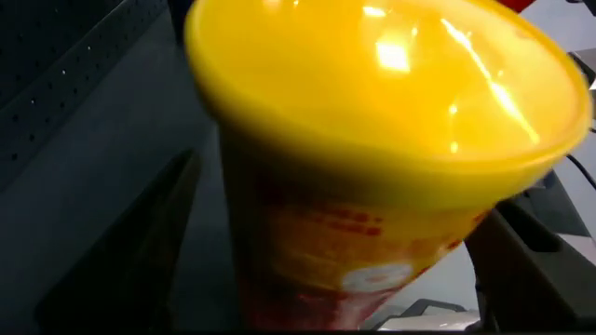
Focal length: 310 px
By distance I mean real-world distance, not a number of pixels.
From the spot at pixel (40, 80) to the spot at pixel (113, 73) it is 12 cm.
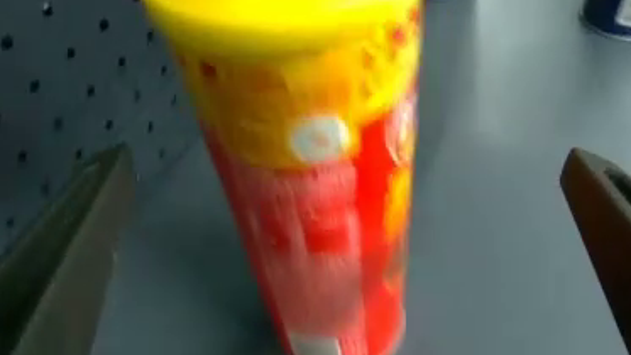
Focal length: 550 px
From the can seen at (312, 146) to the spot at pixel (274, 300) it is 10 cm.
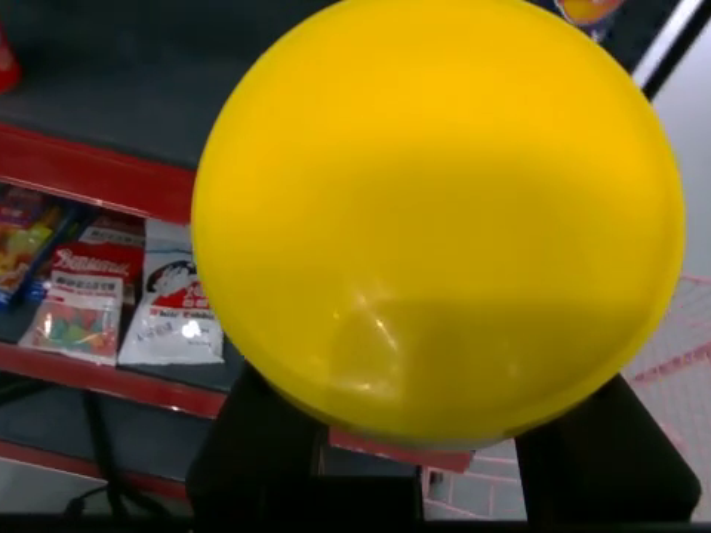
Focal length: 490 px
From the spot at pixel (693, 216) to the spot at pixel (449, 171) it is 239 cm.
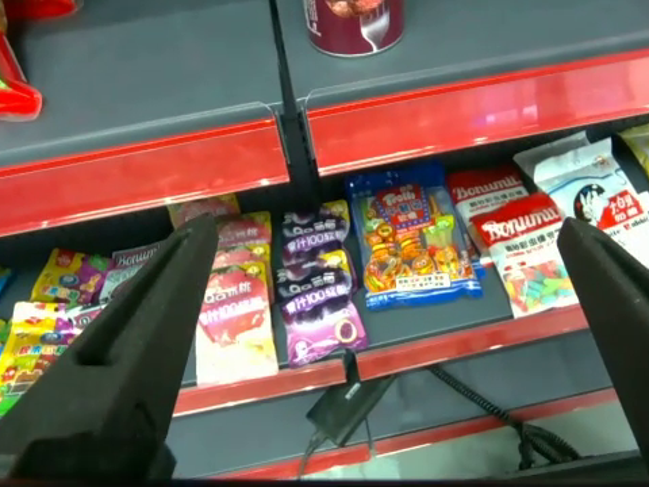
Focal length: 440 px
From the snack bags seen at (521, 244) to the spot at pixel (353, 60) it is 45 cm.
